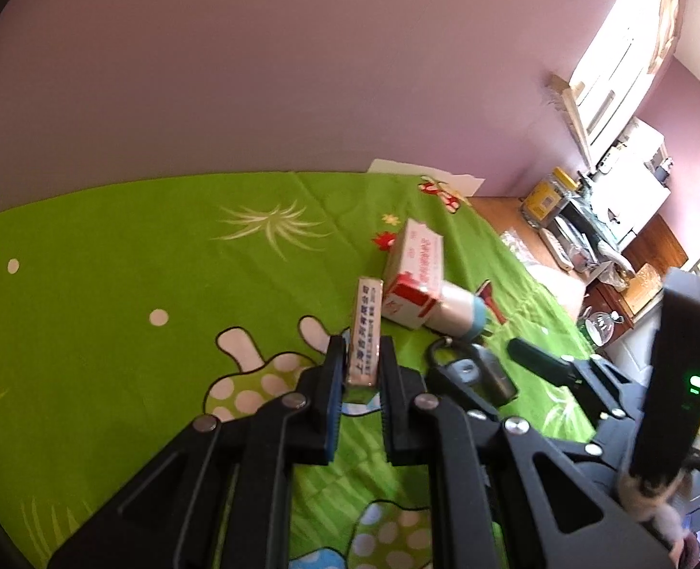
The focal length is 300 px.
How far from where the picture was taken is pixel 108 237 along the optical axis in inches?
5.05

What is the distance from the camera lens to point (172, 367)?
4.40 inches

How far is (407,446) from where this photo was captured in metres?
0.069

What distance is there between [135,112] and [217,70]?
5.8 centimetres

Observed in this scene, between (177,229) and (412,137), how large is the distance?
0.255 metres

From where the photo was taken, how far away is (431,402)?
80 mm

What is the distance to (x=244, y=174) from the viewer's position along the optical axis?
0.211 m

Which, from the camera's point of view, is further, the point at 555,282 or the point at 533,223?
the point at 533,223

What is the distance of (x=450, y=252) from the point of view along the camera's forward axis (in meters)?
0.258

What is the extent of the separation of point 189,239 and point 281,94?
11.9 centimetres

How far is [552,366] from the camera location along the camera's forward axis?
0.155 meters

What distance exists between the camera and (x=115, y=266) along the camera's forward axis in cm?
12.3

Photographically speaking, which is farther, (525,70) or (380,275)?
(525,70)

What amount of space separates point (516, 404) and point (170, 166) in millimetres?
300

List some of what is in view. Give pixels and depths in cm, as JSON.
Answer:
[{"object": "small pink razor-blade box", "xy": [365, 337], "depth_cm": 11.0}]

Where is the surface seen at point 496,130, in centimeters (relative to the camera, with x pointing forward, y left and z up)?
(36.8, -22.2, 23.2)

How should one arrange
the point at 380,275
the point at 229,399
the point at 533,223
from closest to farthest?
the point at 229,399 → the point at 380,275 → the point at 533,223

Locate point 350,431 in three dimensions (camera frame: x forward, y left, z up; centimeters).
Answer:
(12.9, 0.0, -6.9)
